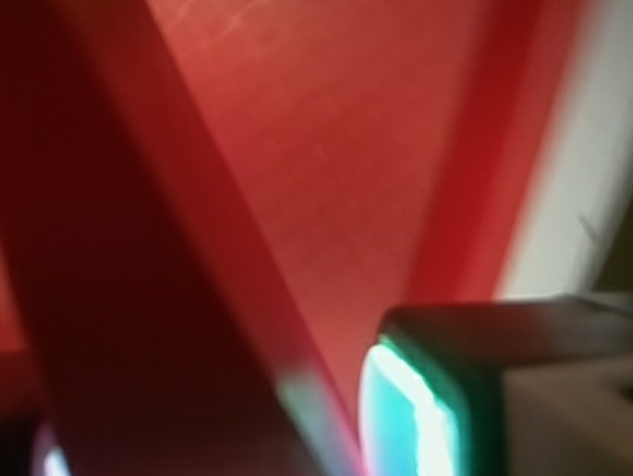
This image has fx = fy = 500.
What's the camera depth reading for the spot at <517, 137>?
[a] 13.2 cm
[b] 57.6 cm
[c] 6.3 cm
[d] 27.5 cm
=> a
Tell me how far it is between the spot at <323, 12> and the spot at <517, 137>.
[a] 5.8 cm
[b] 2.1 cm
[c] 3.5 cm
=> a
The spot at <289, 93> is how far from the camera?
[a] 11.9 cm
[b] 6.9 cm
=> a
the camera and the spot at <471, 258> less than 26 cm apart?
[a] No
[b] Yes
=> b
